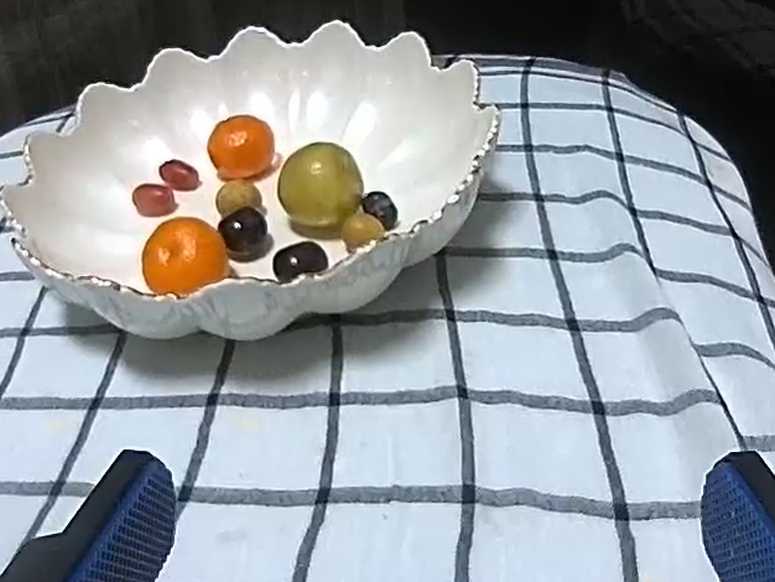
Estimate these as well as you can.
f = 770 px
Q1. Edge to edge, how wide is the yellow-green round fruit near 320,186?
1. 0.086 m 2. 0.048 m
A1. 2

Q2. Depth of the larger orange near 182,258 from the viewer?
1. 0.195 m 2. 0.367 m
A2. 2

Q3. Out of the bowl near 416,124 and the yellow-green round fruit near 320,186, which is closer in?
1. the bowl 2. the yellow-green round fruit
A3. 2

